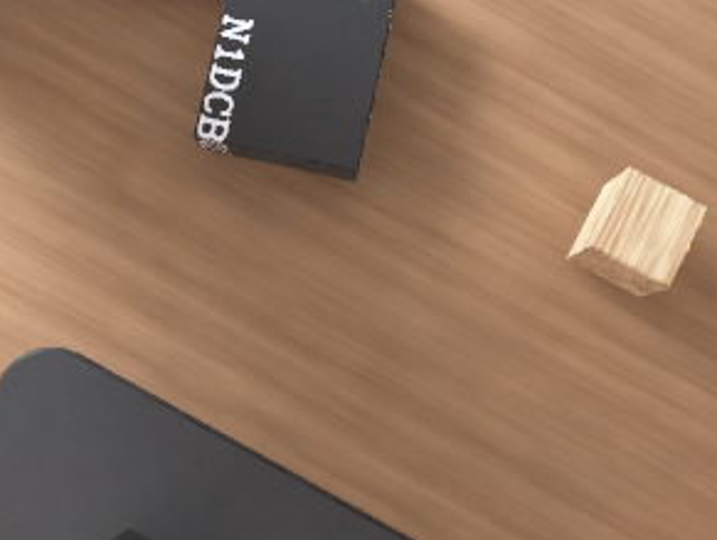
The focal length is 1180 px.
<question>How far does the camera sit from the box at [296, 57], in mm? Answer in JSON.</question>
<answer>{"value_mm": 514}</answer>
<question>Need depth of the block at [636, 233] from the camera. I need it in mm. Answer in JSON.</question>
<answer>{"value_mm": 489}</answer>
<question>the spot at [210, 366] further than 300 mm from cam
Answer in JSON.</question>
<answer>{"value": true}</answer>
<question>How far is it from the block at [636, 233] over to the box at [296, 57], in mm? Answer in JSON.</question>
<answer>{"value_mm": 163}</answer>
<question>Guess how far the spot at [55, 523] is from the lens. I need it in mm. Answer in JSON.</question>
<answer>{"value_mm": 510}</answer>
<question>Estimate the distance that separates the spot at [237, 306] and the spot at [18, 440]. I need it in mm. Answer in JSON.</question>
<answer>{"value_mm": 112}</answer>
<question>What is the direct line distance between the spot at [210, 366] and the spot at [23, 329], in mm? Answer in JSON.</question>
<answer>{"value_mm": 86}</answer>
